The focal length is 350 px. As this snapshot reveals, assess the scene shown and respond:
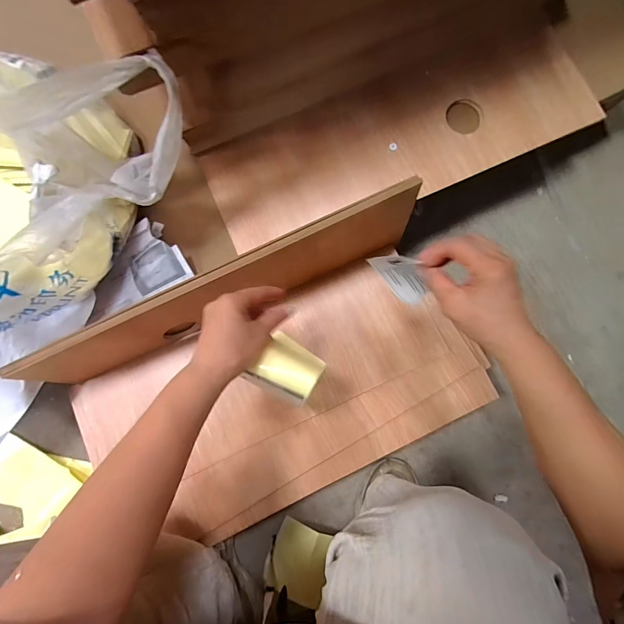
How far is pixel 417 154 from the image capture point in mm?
483

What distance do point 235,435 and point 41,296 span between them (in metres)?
0.296

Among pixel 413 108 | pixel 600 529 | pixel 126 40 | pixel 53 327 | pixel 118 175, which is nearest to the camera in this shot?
pixel 600 529

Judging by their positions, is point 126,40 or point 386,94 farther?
point 386,94

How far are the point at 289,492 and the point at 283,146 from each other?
0.487 metres

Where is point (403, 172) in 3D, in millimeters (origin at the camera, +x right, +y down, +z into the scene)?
(125, -191, 478)

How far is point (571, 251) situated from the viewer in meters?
0.597

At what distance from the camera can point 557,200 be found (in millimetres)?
596

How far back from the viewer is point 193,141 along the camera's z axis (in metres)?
0.456

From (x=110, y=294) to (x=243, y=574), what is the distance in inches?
17.83

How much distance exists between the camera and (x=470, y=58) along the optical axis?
19.58 inches

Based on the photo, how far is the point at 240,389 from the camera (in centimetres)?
51.0

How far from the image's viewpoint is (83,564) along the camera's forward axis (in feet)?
0.681

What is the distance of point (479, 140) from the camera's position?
48.5 centimetres

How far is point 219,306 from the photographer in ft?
1.103

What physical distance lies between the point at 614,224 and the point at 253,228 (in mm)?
607

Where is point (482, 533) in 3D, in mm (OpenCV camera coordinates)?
(99, 128, 199)

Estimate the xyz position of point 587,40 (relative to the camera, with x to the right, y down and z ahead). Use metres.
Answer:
(0.420, -0.413, 0.538)

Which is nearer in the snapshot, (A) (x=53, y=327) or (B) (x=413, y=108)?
(A) (x=53, y=327)

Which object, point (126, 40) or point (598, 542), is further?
point (126, 40)

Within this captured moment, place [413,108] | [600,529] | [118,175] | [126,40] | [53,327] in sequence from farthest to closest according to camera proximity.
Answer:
1. [413,108]
2. [53,327]
3. [118,175]
4. [126,40]
5. [600,529]

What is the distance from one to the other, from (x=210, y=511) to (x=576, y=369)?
60.9cm

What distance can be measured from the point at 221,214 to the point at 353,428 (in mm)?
354
